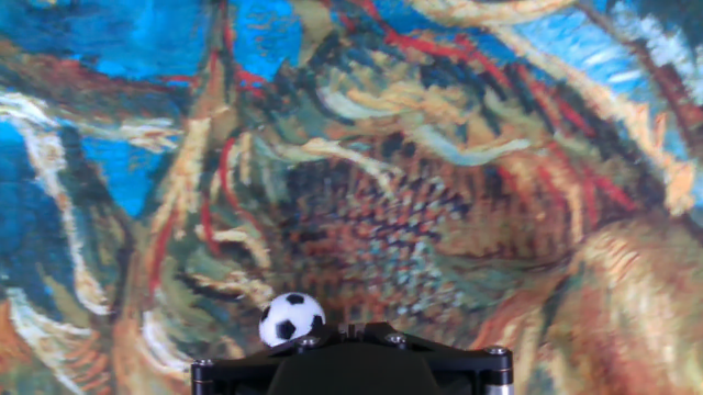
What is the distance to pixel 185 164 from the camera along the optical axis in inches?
11.35

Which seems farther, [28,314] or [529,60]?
[28,314]

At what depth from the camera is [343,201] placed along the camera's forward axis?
287 mm

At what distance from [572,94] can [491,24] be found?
0.060 m

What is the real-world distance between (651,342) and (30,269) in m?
0.369

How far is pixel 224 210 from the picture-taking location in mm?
290

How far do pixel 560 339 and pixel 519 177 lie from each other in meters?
0.098

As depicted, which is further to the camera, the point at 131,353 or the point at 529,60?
the point at 131,353

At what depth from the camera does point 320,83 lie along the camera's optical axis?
282 millimetres

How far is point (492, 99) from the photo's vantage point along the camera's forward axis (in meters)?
0.279

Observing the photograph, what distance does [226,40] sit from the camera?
11.04 inches

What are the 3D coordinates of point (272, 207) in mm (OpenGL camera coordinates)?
(-48, -2, -288)

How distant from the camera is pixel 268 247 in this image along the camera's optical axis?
0.954ft

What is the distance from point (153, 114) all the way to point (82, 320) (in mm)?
130

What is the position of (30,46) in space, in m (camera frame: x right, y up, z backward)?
(-0.186, 0.091, -0.283)

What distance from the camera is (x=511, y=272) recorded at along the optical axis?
0.945 feet

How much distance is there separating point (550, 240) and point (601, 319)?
0.182 feet

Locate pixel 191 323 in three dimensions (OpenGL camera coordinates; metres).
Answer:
(-0.097, -0.070, -0.295)

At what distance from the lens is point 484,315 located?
0.955 ft

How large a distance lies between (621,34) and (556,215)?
106 mm
